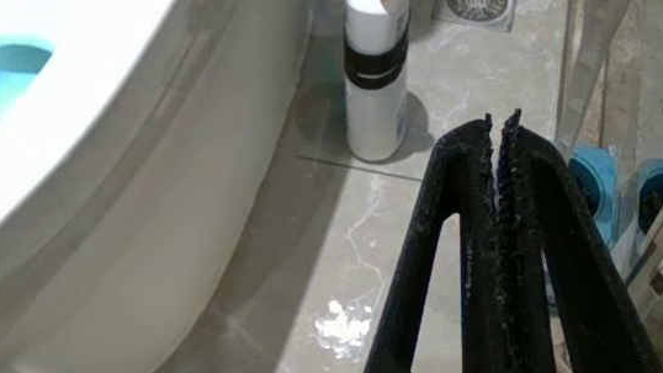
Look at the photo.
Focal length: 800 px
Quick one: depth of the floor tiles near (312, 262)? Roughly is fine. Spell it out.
Eighty-one centimetres.
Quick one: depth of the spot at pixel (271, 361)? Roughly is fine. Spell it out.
Seventy-six centimetres.
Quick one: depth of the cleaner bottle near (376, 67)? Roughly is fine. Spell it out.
Seventy-four centimetres.
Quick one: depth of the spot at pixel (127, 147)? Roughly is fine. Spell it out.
Forty-seven centimetres.
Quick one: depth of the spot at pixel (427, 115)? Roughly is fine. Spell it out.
Ninety centimetres.
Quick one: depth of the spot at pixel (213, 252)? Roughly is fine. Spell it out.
Seventy-eight centimetres.
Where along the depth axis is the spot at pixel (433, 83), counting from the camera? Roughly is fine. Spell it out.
Ninety-three centimetres.
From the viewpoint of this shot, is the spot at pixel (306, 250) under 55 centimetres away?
No.
